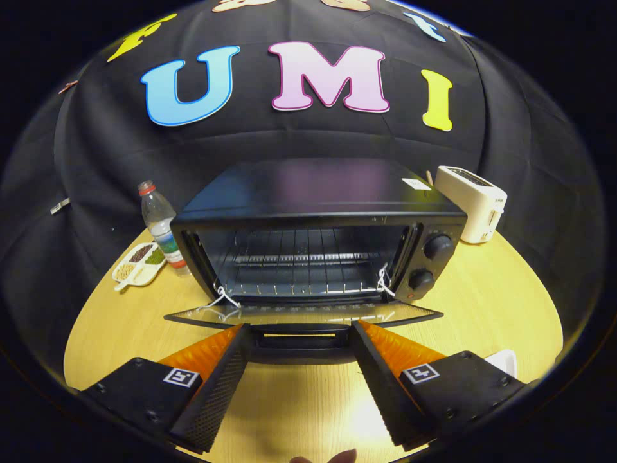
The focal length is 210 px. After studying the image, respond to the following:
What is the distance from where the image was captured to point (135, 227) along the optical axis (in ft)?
1.987

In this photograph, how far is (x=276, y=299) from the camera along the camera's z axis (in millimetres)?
287

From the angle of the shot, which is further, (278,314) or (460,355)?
(278,314)

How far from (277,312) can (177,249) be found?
22.5 centimetres

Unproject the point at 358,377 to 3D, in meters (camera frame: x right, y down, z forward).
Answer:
(0.066, 0.213, 0.201)

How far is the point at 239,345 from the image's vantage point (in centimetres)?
10.6

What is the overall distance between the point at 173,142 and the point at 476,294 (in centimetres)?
87.1

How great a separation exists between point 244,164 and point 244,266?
21.6 cm

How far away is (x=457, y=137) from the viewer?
0.567 meters

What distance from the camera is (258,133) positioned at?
51.8 centimetres

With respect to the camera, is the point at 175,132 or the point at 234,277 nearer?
the point at 234,277

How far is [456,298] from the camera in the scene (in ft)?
0.979

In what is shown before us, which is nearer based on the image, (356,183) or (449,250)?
(449,250)

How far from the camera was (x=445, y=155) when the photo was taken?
0.609m

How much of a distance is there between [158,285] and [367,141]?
697 mm

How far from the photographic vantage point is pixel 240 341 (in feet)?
0.359

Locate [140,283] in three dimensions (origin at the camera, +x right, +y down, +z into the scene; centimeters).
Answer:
(-36.1, 12.5, 33.3)

